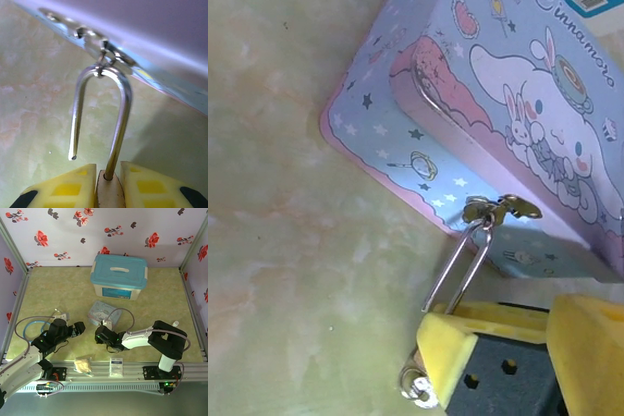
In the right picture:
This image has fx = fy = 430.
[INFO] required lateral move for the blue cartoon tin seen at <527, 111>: right
